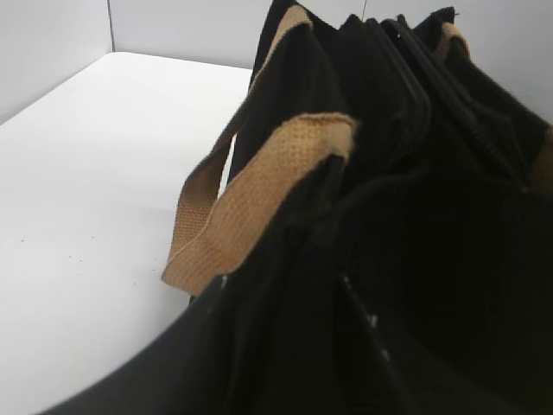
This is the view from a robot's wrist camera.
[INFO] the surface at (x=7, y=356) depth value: 201 millimetres
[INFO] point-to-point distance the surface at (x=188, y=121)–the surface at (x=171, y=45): 237 millimetres
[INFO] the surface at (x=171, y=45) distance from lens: 606 millimetres
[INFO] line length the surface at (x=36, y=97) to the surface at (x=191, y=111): 163 millimetres
